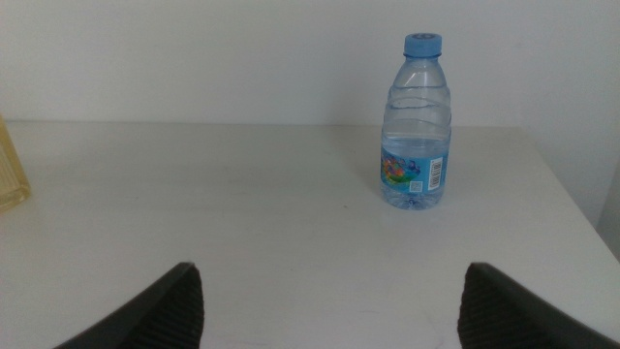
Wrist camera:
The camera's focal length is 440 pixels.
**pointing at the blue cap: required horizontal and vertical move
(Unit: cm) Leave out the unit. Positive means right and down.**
(8.8, -4.5)

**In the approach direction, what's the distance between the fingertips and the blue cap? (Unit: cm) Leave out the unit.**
28.9

